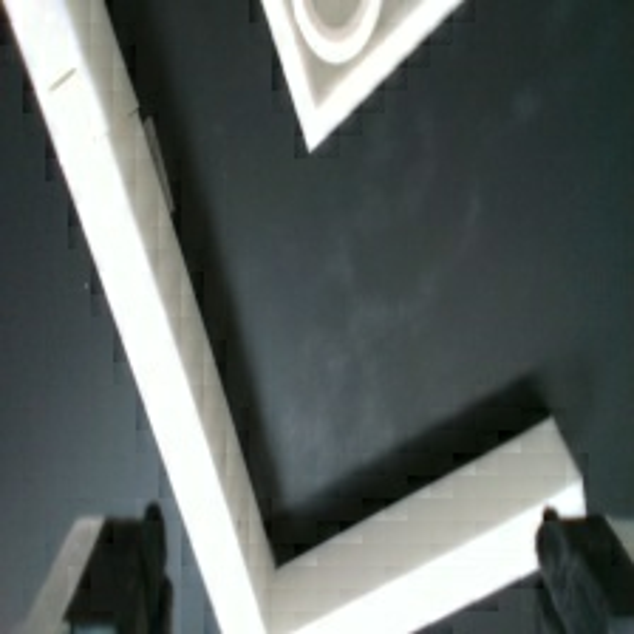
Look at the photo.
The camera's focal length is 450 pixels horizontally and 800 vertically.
distance camera the point at column 315, row 380
(A) 16.2 in (B) 8.6 in

B

From where the camera is, is the point at column 4, row 590 the more distant one compared to the point at column 253, row 335?
(A) Yes (B) No

A

In this picture, how far from the camera is the point at column 358, row 536?
(A) 18.6 in (B) 2.1 in (C) 4.4 in (D) 9.0 in

D

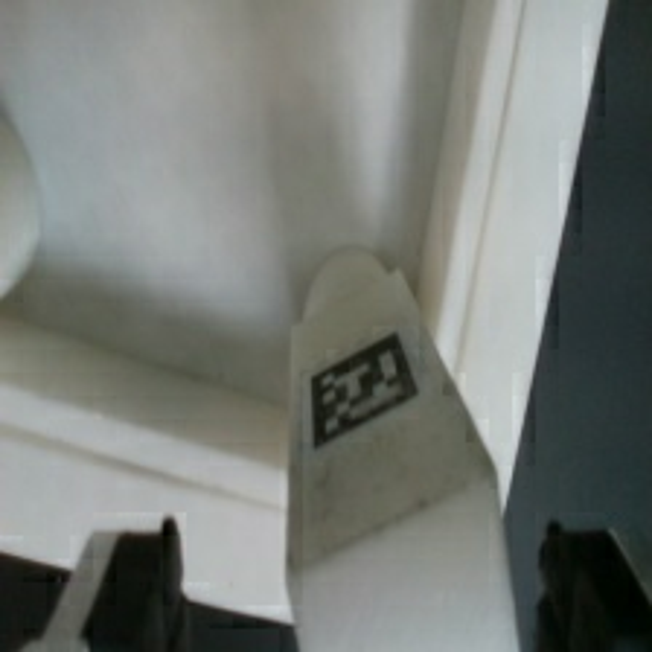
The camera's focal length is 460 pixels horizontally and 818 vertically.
distance camera the point at column 120, row 554
(A) 1.2 in (B) 3.0 in (C) 1.9 in

B

From where the camera is, is the point at column 577, row 505 the more distant one compared to the point at column 126, row 516?
(A) Yes (B) No

A

In this picture, how far from the camera is the point at column 601, row 132?
(A) 5.8 in (B) 3.3 in

A

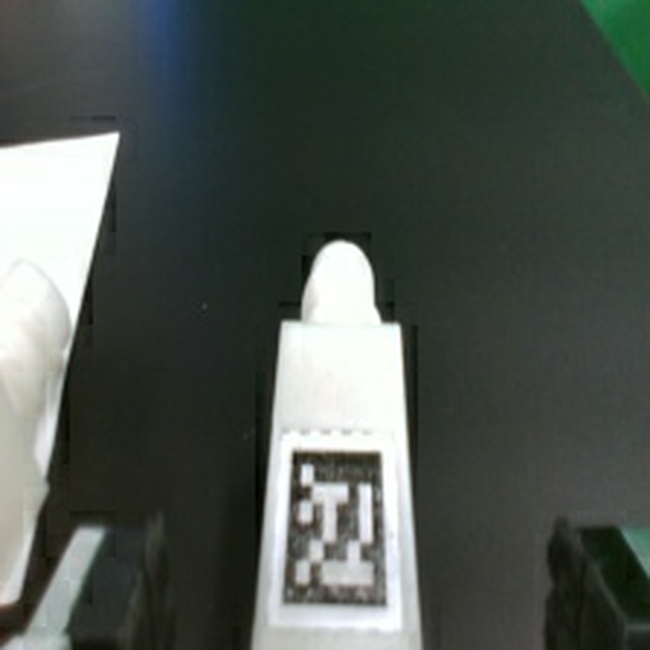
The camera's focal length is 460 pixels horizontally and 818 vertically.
distance camera the point at column 541, row 68
(A) 9.0 in (B) 5.9 in (C) 3.8 in

A

From where the camera is, is the point at column 320, row 33 the more distant one compared to the point at column 100, row 137?
(A) Yes (B) No

A

In this picture, how far from the camera is the point at column 602, row 129?
(A) 2.4 in (B) 4.4 in (C) 8.1 in

C

